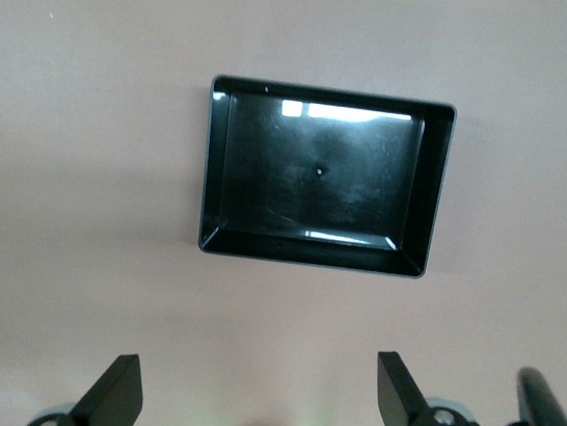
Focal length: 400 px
How far is the black box at pixel (216, 169) from where the picture was taken? It's about 61.1 centimeters away.
Check: the point at (268, 256) nearer than 30 centimeters to camera? no
Please tell me the depth of the point at (341, 72) as seen from the camera. I'd say 60.4 centimeters.
i need the depth for the point at (307, 286) That's 67.5 centimeters.
From the camera, how far is the point at (205, 326)? 69.6 centimeters from the camera.
What depth does the camera see the point at (436, 274) at? The depth is 66.2 centimeters.
Guess how far the point at (360, 258) is from the lens. The depth is 61.0 centimeters.
